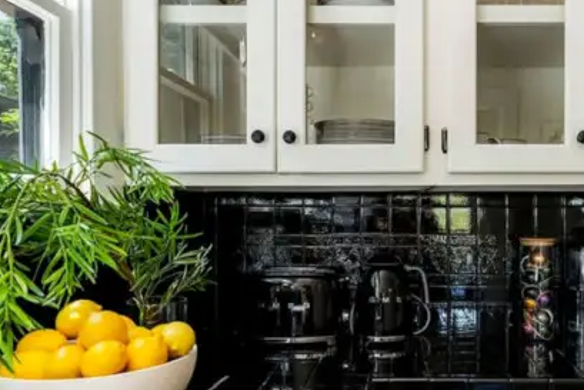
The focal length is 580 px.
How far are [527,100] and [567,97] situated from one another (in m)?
0.08

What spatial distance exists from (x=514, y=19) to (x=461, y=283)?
0.75 metres

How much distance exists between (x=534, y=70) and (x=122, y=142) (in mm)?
930

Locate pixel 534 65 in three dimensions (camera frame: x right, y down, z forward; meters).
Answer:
(0.54, -0.29, 1.23)

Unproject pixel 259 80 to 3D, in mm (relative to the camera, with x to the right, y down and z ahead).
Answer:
(-64, -245, 1287)

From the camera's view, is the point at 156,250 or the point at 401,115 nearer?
the point at 156,250

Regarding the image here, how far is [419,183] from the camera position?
1249 mm

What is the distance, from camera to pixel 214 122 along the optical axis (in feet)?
4.36

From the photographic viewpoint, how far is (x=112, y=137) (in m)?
1.36

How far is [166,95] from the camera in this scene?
1347mm

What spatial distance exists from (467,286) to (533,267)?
241 millimetres

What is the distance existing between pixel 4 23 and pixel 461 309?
1258 millimetres

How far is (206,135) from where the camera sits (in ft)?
4.35

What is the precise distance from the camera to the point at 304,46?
128 cm

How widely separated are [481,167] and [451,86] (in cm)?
19

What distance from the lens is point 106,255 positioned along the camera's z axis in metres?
0.77

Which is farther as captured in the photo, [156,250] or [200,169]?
[200,169]

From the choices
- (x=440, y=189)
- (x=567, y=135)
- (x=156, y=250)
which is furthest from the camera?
(x=440, y=189)

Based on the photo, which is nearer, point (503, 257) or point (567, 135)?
point (567, 135)

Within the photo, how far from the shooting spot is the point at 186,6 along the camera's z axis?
1344 millimetres

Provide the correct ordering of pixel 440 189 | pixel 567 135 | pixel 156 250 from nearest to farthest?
pixel 156 250, pixel 567 135, pixel 440 189

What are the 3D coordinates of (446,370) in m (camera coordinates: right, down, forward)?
(0.33, 0.38, 1.19)

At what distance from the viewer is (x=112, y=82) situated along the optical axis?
4.49 ft
